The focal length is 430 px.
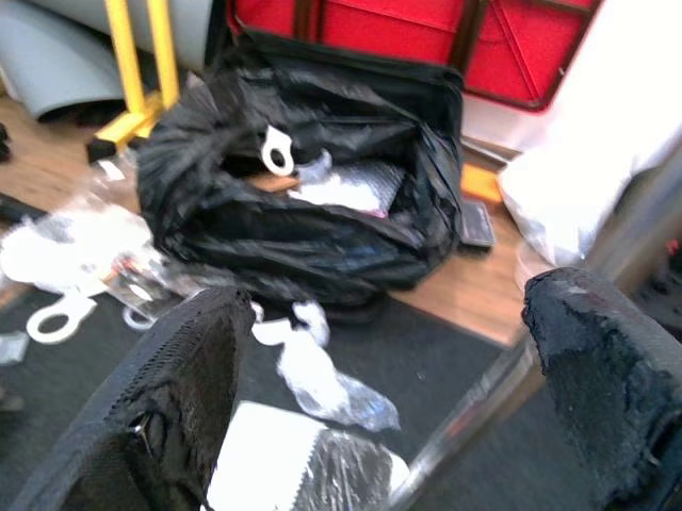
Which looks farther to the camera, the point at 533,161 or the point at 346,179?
the point at 533,161

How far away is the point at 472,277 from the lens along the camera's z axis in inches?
34.71

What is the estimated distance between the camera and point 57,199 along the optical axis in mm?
874

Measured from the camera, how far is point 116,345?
648 millimetres

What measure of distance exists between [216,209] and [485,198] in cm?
65.3

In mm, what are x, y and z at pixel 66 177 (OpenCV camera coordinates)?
(-586, -154, 930)

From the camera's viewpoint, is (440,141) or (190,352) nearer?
(190,352)

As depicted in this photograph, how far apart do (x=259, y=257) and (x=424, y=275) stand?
0.813 feet

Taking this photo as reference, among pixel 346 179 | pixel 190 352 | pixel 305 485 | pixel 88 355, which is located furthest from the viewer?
pixel 346 179

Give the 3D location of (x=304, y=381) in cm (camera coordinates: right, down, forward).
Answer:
(-5.2, 18.6, 61.6)

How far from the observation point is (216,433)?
0.08 metres

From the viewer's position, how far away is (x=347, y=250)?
65.5 cm

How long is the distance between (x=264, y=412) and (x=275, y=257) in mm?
221

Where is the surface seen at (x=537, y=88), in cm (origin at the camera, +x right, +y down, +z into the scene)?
(45.1, -37.0, 100.3)

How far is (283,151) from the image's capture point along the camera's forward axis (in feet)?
2.69

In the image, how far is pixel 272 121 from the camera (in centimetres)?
85.2

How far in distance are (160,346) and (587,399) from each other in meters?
0.07

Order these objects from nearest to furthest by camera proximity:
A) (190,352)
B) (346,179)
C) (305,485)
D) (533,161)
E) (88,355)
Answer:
(190,352) < (305,485) < (88,355) < (346,179) < (533,161)

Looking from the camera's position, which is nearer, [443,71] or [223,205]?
[223,205]

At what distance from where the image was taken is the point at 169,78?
1.02 m

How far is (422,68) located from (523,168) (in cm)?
35.4

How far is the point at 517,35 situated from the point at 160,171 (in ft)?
2.64

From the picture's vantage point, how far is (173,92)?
104.5cm
